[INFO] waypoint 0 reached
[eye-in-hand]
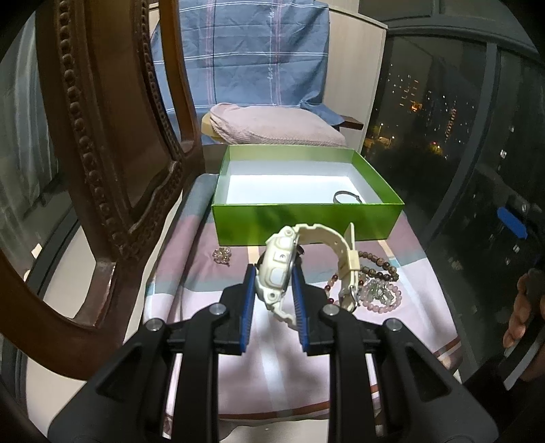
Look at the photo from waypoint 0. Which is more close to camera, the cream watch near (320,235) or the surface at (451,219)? cream watch near (320,235)
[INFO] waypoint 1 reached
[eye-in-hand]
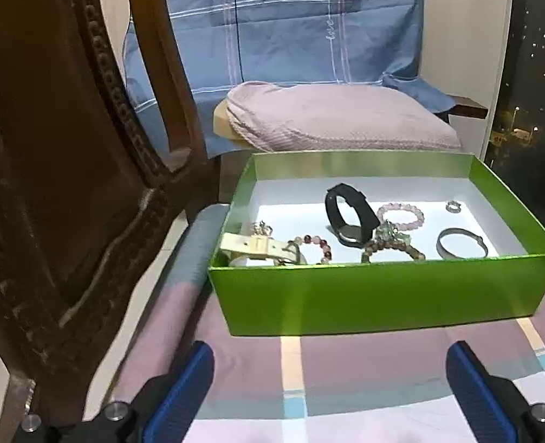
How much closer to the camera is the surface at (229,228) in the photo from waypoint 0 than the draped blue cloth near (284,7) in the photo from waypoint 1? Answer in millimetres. 611
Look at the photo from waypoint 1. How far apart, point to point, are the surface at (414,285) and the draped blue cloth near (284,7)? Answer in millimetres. 975
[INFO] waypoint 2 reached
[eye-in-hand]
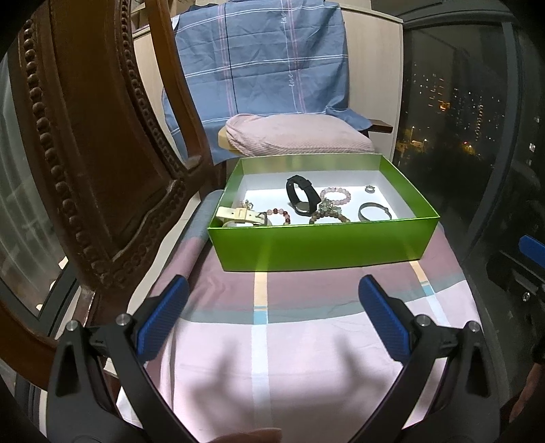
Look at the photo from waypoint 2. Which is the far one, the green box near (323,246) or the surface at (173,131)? surface at (173,131)
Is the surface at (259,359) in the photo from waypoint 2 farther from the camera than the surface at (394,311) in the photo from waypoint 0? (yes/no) no
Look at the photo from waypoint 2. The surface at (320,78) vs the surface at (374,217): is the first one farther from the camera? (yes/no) yes
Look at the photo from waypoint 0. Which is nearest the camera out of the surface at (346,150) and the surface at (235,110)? surface at (346,150)
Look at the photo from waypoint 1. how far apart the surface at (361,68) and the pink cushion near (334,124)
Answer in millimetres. 642
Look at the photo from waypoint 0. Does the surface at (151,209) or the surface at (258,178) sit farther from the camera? surface at (258,178)
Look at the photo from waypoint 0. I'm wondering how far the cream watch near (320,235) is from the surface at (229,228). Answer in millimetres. 152
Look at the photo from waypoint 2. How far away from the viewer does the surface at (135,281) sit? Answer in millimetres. 163
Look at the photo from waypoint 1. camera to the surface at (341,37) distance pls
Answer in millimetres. 919
